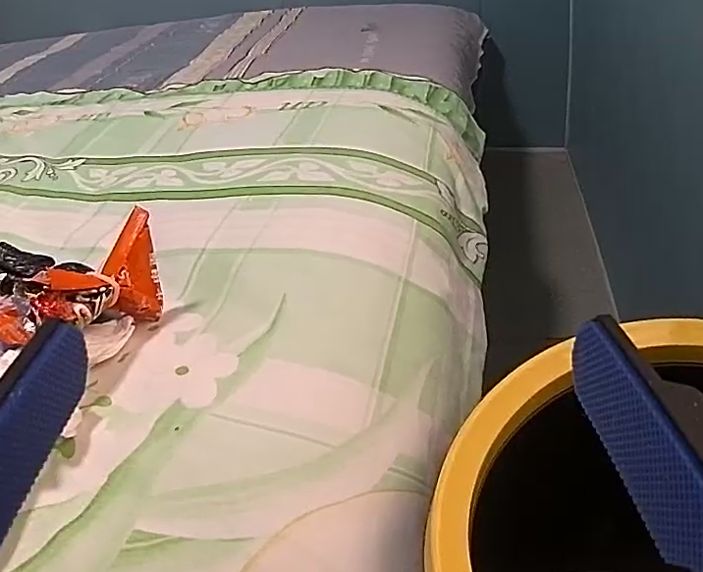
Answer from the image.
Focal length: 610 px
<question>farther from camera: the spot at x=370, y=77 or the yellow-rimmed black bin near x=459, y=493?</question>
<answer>spot at x=370, y=77</answer>
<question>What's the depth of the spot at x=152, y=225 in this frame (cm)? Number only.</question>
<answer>56.1</answer>
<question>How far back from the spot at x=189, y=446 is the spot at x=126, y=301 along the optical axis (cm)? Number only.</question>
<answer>7.8</answer>
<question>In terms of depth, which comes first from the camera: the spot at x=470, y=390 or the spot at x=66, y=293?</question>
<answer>spot at x=66, y=293</answer>
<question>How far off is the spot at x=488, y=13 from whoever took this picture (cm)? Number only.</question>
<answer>157.3</answer>
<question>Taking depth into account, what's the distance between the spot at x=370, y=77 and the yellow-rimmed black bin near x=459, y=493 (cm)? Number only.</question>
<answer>79.0</answer>
